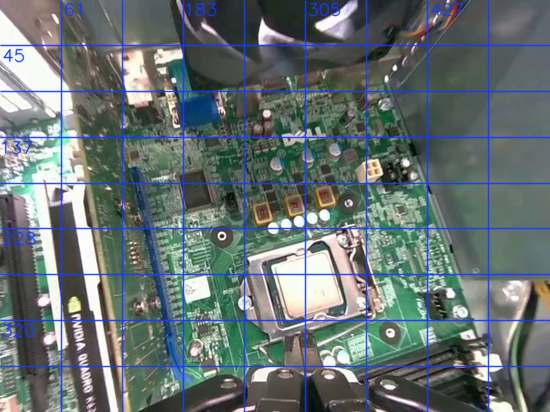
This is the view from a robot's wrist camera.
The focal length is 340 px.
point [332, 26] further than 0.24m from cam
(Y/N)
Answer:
N
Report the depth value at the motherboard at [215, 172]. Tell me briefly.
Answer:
Its depth is about 0.20m.
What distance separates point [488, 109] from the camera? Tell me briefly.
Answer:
0.16m.
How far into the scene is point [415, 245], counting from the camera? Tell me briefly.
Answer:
0.20m.
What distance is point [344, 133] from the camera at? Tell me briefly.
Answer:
0.21m, roughly.
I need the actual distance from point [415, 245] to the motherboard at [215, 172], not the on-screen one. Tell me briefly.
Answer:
Around 0.12m.
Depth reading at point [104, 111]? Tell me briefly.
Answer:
0.15m.
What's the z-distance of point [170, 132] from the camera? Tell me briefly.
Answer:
I'd estimate 0.20m.
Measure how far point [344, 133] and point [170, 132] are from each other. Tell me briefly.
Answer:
It comes to 0.10m.
